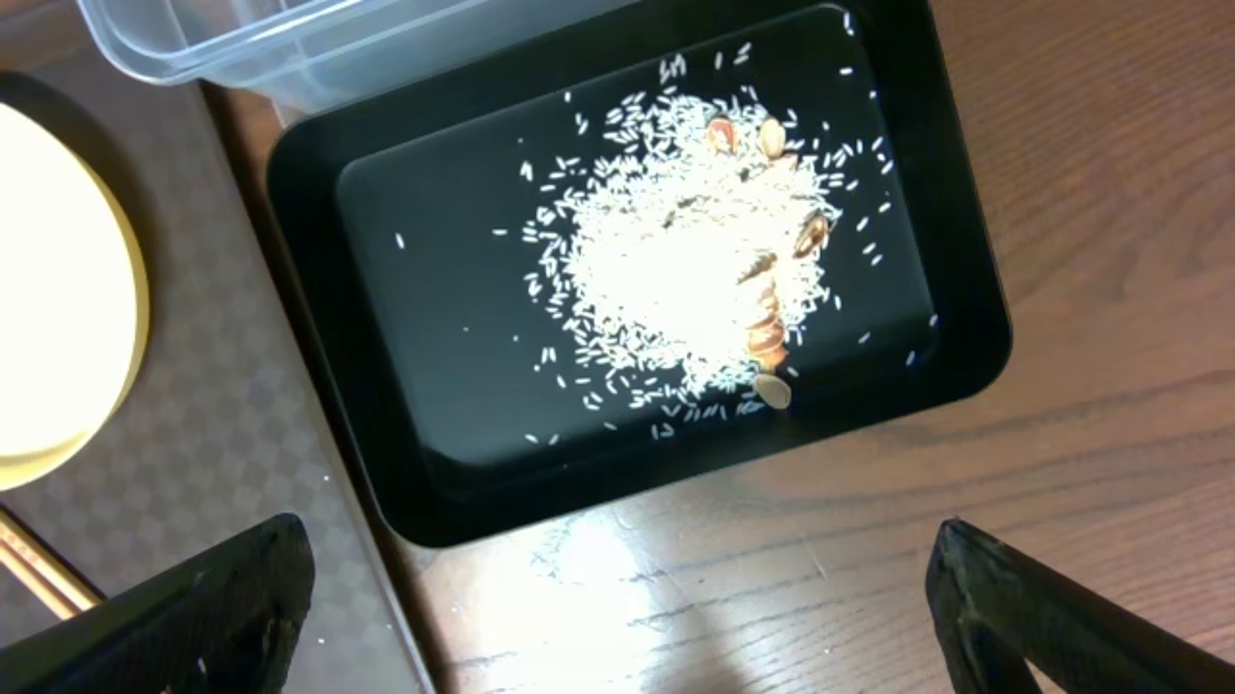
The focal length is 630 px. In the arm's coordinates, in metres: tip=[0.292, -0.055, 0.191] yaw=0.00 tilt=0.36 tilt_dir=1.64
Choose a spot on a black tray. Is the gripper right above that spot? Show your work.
Black tray: at (400, 162)
Where the gripper would land: (625, 389)
Offset right in the picture ≈ -0.105 m
Offset up in the picture ≈ 0.105 m
Picture right, in the arm's axes = (cos(yaw), sin(yaw)) = (cos(0.00), sin(0.00)) = (1.000, 0.000)
Picture up, in the arm's axes = (-sin(yaw), cos(yaw)) = (0.000, 1.000)
Move = offset right × picture right + offset up × picture up = -0.105 × (1.000, 0.000) + 0.105 × (0.000, 1.000) = (-0.105, 0.105) m
New position = tip + move = (0.292, -0.055) + (-0.105, 0.105) = (0.187, 0.050) m
Distance to move = √((-0.105)² + 0.105²) = 0.148 m
Lined up (within 0.02 m)? 0.148 ≥ 0.02, so no
